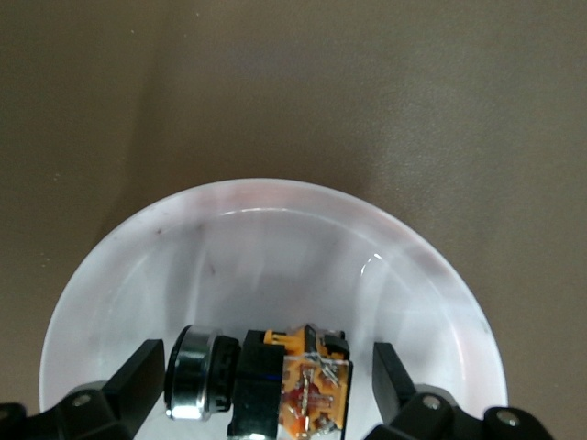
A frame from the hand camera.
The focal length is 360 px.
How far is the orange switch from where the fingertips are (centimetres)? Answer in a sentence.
The distance from the fingertips to the orange switch is 3.8 cm.
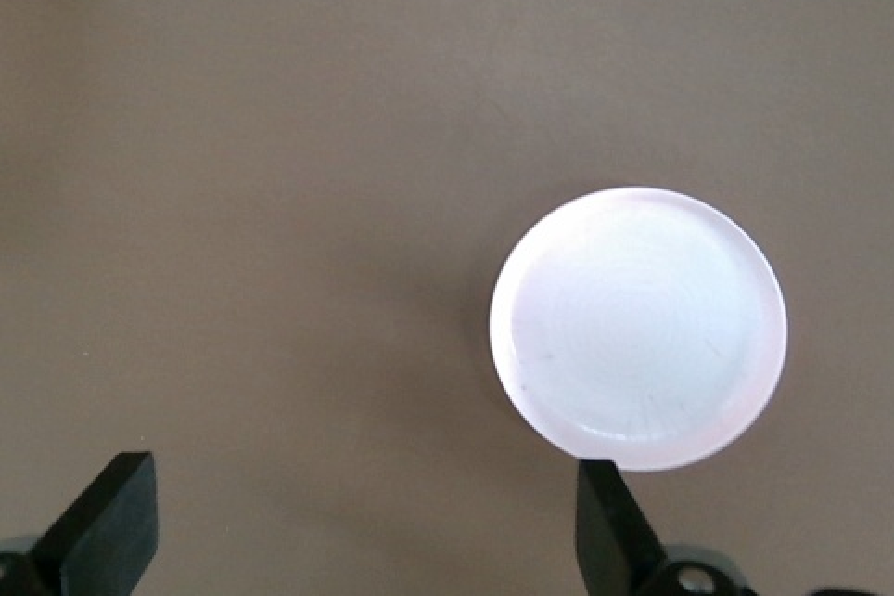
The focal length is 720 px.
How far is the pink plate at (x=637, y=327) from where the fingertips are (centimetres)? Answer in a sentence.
The distance from the fingertips to the pink plate is 34.7 cm.
